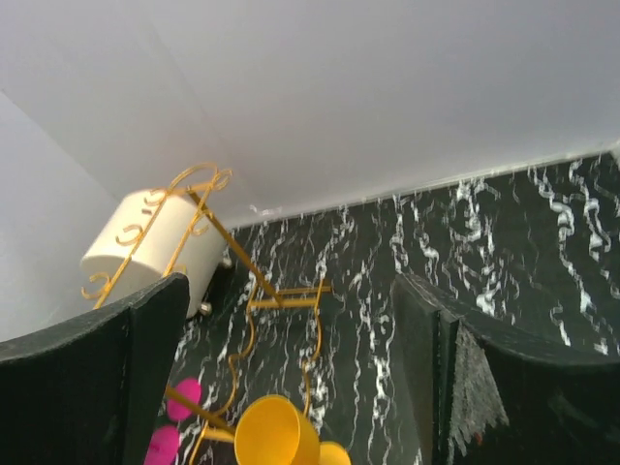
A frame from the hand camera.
**Question:** Under 100 cm from the camera, the point at [352, 32]? Write 1 for yes and 0 for no.
**Answer:** 1

**Question:** What's the camera depth reading for the point at [518, 202]? Measure in centimeters. Just the number.
**Answer:** 67.2

**Question:** Would you say the point at [418, 408] sits under 6 cm away from the camera? Write 1 for yes and 0 for no.
**Answer:** 0

**Question:** How far back from the lens is the point at [526, 390]? Measure in centimeters. Just the number.
**Answer:** 6.2

**Question:** Which has more distance from the camera: the point at [131, 208] or the point at [582, 181]?
**Answer:** point at [131, 208]

